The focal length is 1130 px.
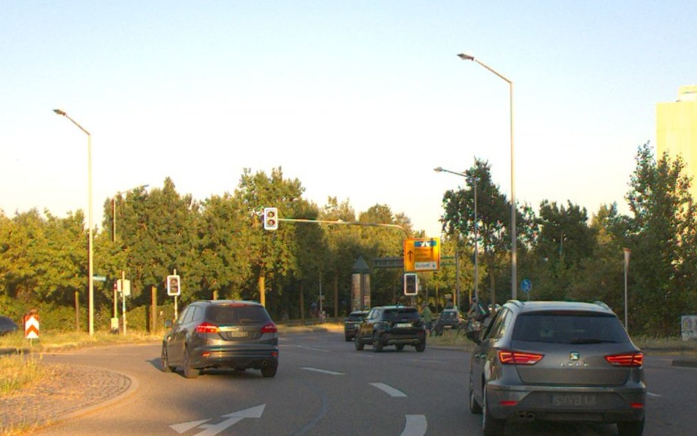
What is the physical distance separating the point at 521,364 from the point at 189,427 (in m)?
4.09

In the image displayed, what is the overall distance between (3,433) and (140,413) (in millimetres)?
2783

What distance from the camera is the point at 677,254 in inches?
1836

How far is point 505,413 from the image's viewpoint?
36.5ft

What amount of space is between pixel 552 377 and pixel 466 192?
66.1 m

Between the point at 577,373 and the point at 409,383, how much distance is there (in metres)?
9.12

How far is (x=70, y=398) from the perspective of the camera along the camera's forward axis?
15.9 meters

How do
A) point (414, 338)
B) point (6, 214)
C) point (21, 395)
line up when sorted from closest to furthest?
point (21, 395)
point (414, 338)
point (6, 214)

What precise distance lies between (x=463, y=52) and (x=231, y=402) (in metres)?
27.1

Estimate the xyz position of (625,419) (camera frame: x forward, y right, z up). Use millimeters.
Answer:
(10809, 2698, -1868)

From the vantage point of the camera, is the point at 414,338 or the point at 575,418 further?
the point at 414,338

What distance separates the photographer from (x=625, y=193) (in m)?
46.9

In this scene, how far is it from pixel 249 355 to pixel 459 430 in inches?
366

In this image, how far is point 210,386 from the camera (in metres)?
19.4

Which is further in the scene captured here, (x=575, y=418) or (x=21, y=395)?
(x=21, y=395)

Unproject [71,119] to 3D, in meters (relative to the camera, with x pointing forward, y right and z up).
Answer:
(54.06, -12.86, 4.35)

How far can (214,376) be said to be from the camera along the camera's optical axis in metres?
22.6

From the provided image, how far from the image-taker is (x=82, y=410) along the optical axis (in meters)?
14.5

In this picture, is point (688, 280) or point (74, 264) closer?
point (688, 280)

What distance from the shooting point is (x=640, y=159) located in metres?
47.1

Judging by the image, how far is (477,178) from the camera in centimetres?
7680

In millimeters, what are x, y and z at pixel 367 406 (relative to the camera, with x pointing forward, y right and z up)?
(15779, 268, -2509)

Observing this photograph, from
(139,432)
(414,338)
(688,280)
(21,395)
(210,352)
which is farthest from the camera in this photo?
(688,280)
